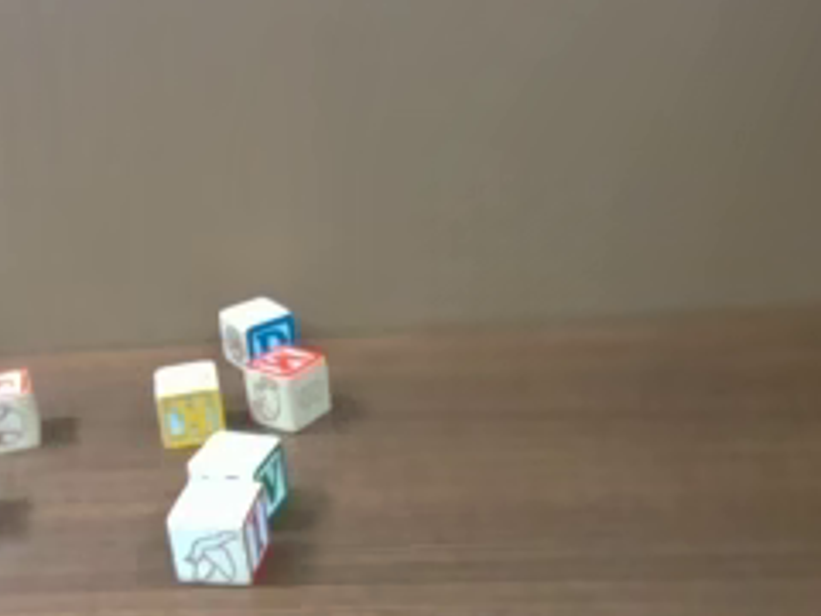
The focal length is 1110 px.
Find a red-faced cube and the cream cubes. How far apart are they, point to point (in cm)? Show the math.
Red-faced cube: pixel (292, 388), depth ≈ 52.9 cm
Cream cubes: pixel (220, 532), depth ≈ 41.9 cm
Difference in the image plane ≈ 5.3 cm
Depth difference = 52.9 − 41.9 = 11.0 cm
Distance = √(difference in the image plane² + depth difference²) = √(5.3² + 11.0²) = 12.2 cm
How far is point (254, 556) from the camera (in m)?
0.431
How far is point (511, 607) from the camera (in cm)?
40.4
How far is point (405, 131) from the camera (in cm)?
58.9
